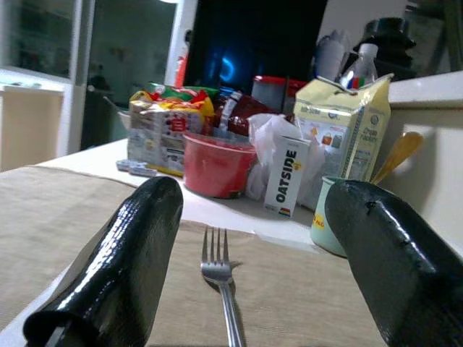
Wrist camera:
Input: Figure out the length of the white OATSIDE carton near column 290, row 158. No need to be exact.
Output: 117 mm
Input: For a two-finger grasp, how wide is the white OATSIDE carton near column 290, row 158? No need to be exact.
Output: 46 mm
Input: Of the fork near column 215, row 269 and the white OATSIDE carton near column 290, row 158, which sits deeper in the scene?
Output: the white OATSIDE carton
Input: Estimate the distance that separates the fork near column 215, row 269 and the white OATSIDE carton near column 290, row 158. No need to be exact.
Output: 222 mm
